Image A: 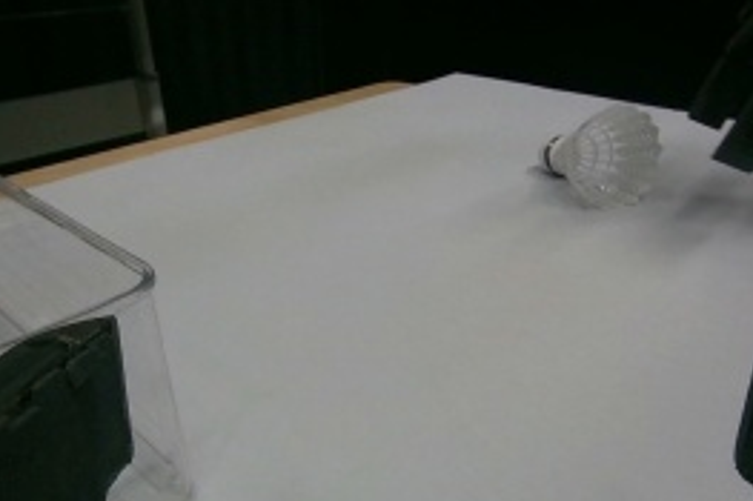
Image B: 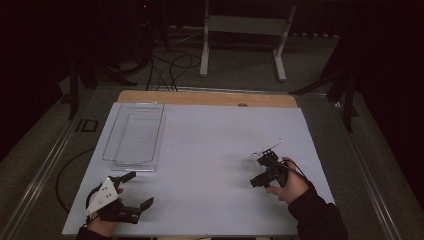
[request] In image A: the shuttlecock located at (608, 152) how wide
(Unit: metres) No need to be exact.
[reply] 0.06
